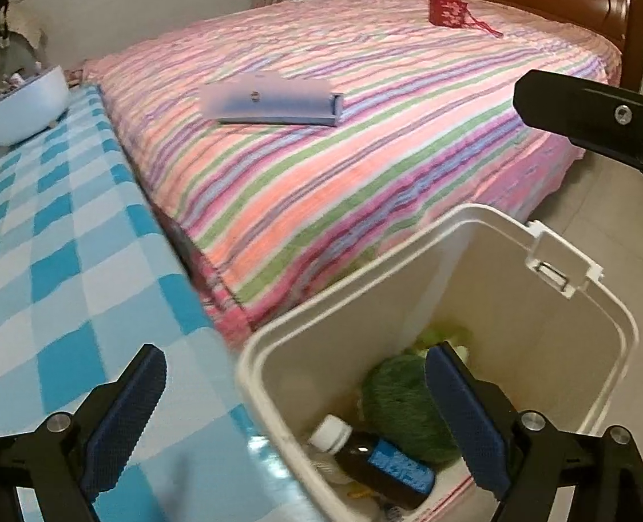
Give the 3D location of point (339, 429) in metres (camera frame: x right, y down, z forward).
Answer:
(0.016, 0.132, 0.256)

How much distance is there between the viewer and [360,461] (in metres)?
0.241

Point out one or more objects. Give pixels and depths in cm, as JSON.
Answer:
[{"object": "striped bed", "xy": [349, 155], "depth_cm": 31.3}, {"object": "dark brown bottle", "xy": [377, 458], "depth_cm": 24.1}, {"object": "red pouch", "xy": [449, 12], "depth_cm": 75.6}, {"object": "flat blue-white box", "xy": [272, 101], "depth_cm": 32.7}, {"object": "white trash bin", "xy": [548, 315], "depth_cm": 22.4}, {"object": "checked bench", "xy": [23, 246], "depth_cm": 26.9}]

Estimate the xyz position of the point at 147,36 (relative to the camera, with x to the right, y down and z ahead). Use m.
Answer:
(-1.238, -1.647, 1.958)

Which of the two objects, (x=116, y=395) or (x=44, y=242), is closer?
(x=116, y=395)

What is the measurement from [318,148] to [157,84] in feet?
1.515

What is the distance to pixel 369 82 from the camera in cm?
43.2

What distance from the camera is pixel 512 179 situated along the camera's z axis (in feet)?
1.762

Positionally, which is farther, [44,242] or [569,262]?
[44,242]

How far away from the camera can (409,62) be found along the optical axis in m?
0.500

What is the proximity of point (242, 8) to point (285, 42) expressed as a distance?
232.1cm

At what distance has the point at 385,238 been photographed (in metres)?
0.355

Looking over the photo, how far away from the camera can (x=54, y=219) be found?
29.3 cm

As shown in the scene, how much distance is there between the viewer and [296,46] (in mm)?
609

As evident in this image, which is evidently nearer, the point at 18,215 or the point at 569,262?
the point at 569,262

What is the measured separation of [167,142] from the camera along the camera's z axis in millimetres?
389

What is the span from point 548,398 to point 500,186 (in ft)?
1.226

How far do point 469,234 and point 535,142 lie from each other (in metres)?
0.452
